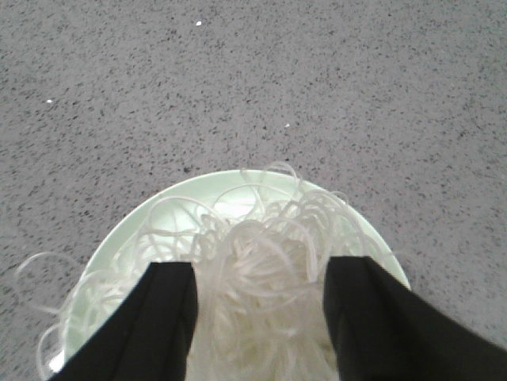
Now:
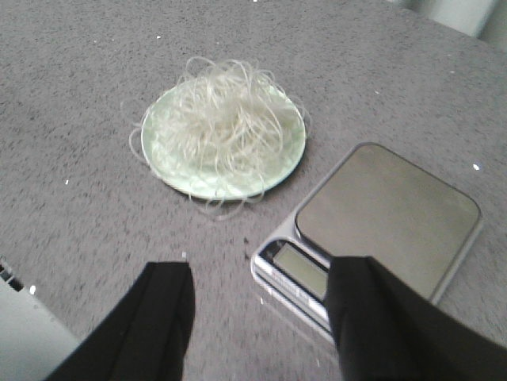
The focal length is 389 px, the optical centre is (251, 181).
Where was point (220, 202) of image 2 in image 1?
out of view
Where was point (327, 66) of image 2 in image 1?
[446, 131]
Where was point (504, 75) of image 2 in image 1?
out of view
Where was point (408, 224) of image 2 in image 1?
out of view
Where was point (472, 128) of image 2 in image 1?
out of view
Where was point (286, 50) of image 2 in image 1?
[364, 95]
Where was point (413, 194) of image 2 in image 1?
out of view
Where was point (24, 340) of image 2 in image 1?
out of view
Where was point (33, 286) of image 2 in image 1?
out of view
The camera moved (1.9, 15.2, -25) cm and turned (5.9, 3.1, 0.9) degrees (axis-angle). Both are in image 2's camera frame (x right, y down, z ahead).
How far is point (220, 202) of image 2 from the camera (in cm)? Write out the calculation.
In image 1: out of view, so can't triangulate
Depth by eye ≈ 41.4 cm
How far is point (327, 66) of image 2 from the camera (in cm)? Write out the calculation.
In image 1: (446, 131)
Lens distortion: small
Without the rotation = (446, 131) rotated by (-5.9, -3.1, -0.9) degrees = (418, 169)
Parallax in y = 169 − 66 = 103 px
Pixels from centre = 169 − 181 = -12 px
Depth = (focal length × move down − pixels from centre × move ahead) ÷ parallax = (389 × 15.2 − (-12) × (-25)) ÷ 103 = (5912.8 − 300) ÷ 103 = 5612.8 ÷ 103 = 54.5 cm
